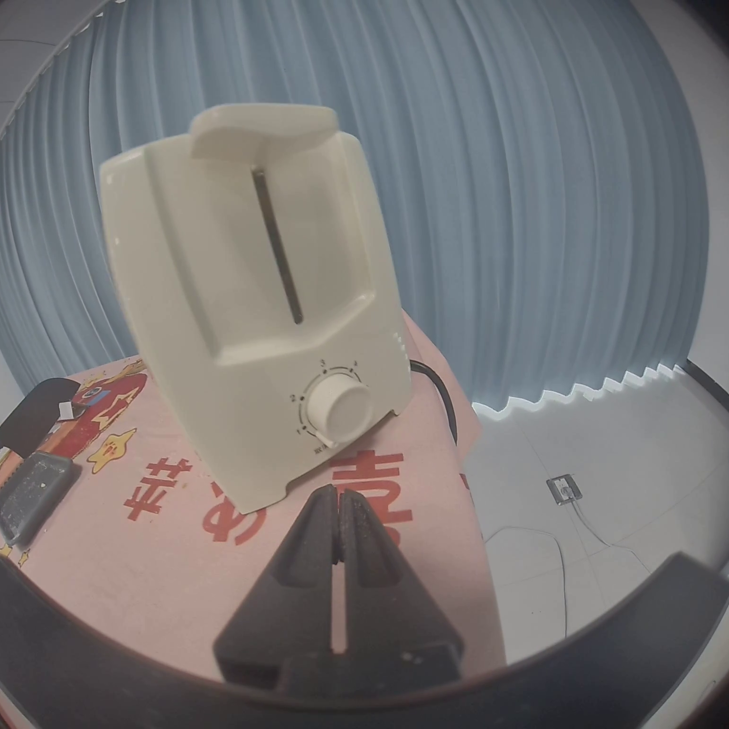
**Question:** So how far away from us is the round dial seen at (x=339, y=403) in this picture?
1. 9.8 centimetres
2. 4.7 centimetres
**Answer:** 1.

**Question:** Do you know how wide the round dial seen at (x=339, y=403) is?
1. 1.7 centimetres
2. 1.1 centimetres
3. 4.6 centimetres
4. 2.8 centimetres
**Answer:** 4.

